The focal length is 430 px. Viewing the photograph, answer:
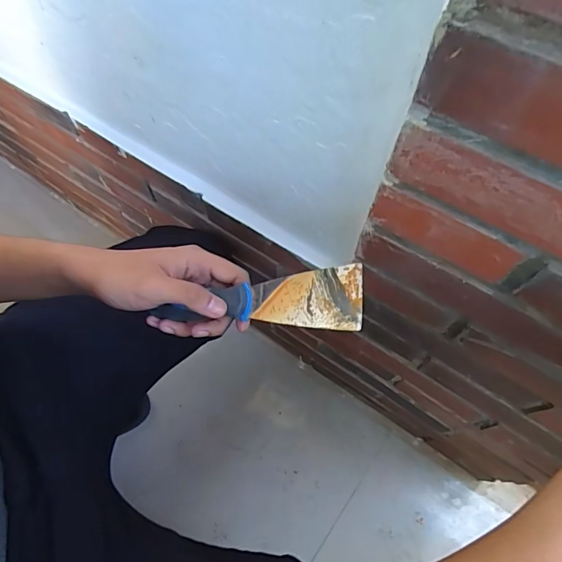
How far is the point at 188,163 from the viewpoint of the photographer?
55.4 centimetres

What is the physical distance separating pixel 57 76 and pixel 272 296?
0.481 metres

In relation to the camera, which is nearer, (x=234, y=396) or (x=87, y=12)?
(x=87, y=12)

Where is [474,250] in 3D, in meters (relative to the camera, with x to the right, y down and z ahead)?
(0.146, -0.023, 0.337)

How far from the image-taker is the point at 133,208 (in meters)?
0.778

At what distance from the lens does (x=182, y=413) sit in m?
0.854

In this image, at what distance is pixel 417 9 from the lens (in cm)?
24.4

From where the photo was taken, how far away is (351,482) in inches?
30.92

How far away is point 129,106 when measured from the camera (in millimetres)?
543

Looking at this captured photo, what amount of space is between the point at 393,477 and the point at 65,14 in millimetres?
834

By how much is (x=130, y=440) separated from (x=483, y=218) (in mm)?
758

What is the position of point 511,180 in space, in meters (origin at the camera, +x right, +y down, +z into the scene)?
(0.137, -0.059, 0.269)

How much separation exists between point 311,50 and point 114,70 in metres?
0.298

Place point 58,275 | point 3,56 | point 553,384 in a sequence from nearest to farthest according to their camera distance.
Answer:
point 58,275 → point 553,384 → point 3,56

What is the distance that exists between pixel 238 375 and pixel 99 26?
639 millimetres

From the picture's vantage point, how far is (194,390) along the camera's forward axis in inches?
34.33

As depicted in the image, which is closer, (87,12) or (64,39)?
(87,12)

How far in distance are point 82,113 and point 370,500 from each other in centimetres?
78.3

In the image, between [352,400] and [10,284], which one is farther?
[352,400]

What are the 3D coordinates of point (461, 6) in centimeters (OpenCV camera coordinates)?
(8.5, -12.9, 21.6)

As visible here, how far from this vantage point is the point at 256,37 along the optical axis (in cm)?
32.4

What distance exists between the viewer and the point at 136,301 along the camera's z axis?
345 mm

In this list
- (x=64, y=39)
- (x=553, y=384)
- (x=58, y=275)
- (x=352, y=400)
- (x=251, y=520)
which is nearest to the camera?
(x=58, y=275)
